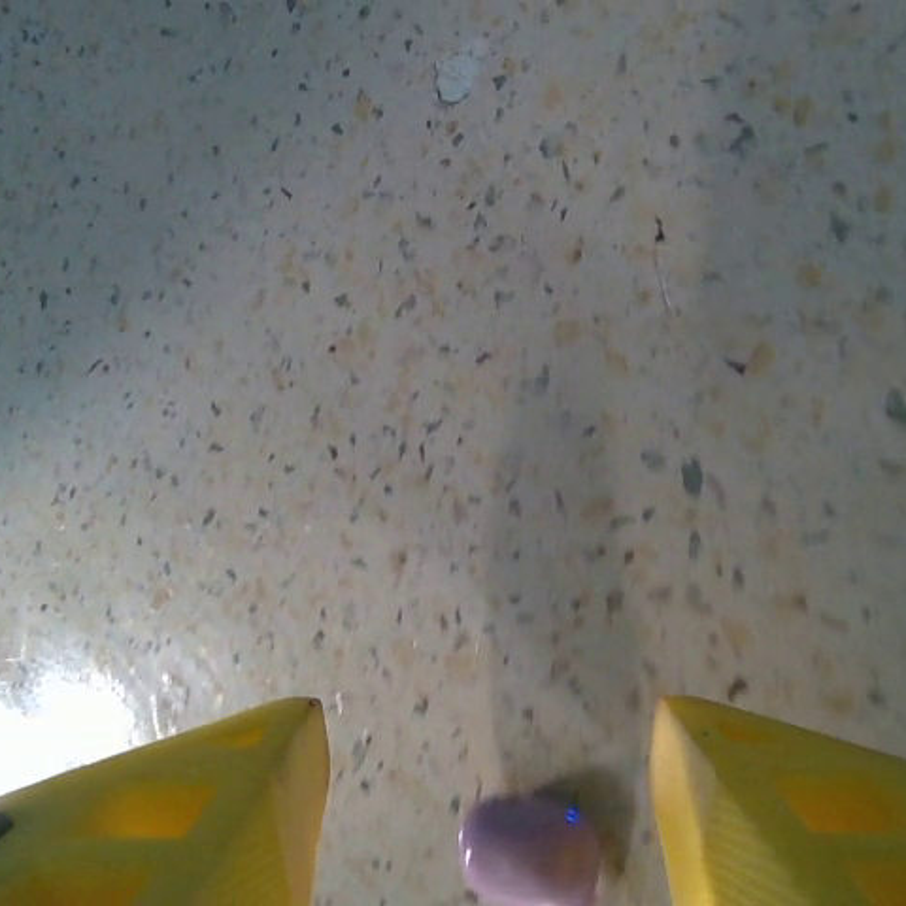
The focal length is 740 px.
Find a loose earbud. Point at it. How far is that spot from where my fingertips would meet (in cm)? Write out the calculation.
Where the fingertips would meet: pixel (487, 735), depth ≈ 9.3 cm
Loose earbud: pixel (531, 850), depth ≈ 11.0 cm
Forward = object depth - fingertip depth = 11.0 - 9.3 = 1.7 cm
Right of the fingertips ≈ 0.7 cm
Down from the fingertips ≈ 2.4 cm
Straight-line distance = √(forward² + right² + down²) = √(1.7² + 0.7² + 2.4²) = 3.0 cm
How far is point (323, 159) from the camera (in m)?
0.130
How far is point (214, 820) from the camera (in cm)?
6.3
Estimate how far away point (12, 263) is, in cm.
17.9
